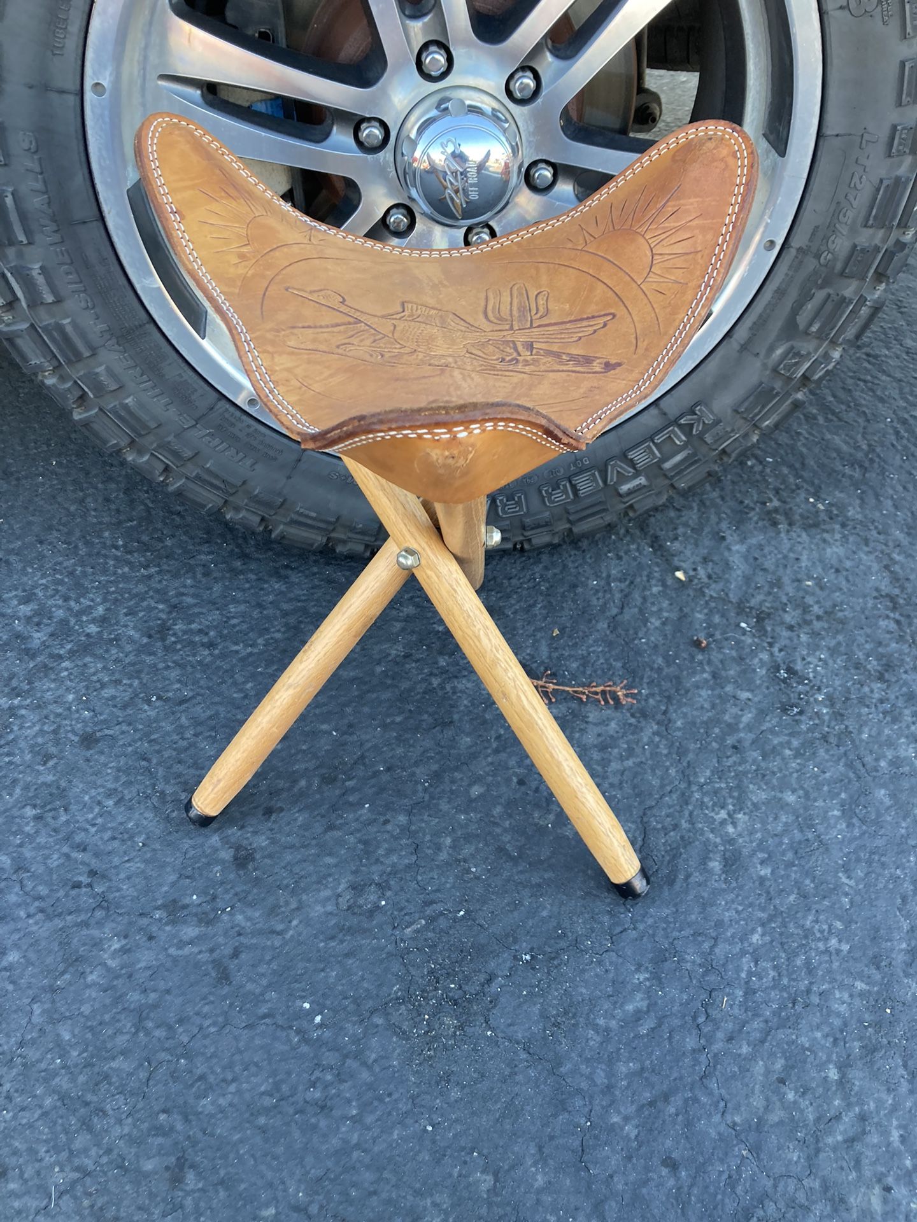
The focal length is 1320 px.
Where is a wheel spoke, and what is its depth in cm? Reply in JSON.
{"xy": [267, 138], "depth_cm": 96.2}
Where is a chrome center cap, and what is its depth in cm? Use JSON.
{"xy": [458, 156], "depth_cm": 94.9}
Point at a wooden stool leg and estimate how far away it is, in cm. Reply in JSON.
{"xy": [506, 678], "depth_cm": 87.3}
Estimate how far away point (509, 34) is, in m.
0.93
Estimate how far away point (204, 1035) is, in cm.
86.0
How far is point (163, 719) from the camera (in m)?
1.04
